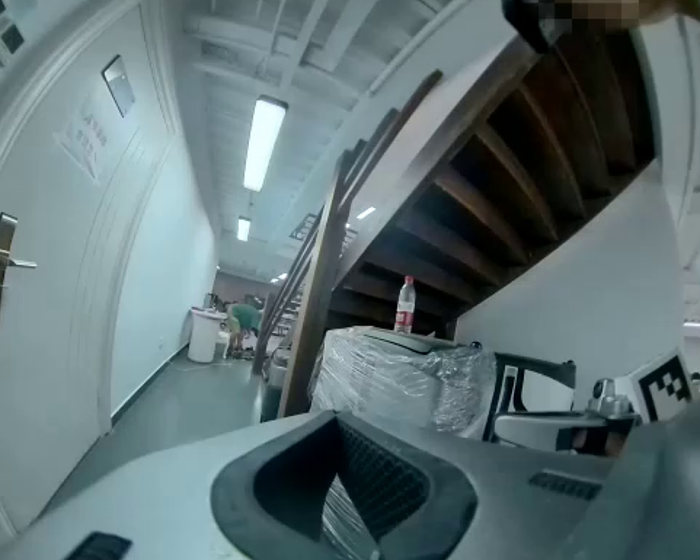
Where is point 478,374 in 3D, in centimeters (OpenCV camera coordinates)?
(42.3, 29.6, 62.7)

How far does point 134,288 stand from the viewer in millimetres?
1112

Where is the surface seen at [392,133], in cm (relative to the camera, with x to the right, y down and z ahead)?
(24.9, -84.0, 115.4)

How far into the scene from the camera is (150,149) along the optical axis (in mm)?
884

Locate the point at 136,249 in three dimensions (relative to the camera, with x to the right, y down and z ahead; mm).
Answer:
(-1361, -242, 1050)

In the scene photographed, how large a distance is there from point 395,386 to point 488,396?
0.381 m

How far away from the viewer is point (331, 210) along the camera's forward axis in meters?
1.465

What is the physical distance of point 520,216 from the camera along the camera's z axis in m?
1.183

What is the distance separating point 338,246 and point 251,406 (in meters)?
1.802

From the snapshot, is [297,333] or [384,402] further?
[297,333]

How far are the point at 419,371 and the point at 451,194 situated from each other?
82.4 cm

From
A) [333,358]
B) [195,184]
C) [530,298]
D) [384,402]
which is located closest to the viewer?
[384,402]

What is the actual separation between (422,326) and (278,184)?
2.309m

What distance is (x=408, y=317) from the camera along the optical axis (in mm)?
813

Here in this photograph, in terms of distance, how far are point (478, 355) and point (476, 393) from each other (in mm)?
132

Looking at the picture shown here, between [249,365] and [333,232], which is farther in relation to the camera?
[249,365]

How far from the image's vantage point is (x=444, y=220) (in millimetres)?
1233

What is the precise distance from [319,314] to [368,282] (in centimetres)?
40.5

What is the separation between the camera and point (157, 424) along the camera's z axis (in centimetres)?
105.3

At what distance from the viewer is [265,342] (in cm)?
281.9

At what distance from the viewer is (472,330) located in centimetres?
176.6

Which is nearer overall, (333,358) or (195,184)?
(333,358)

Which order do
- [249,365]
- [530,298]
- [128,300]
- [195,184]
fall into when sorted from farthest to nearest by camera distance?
1. [249,365]
2. [195,184]
3. [530,298]
4. [128,300]
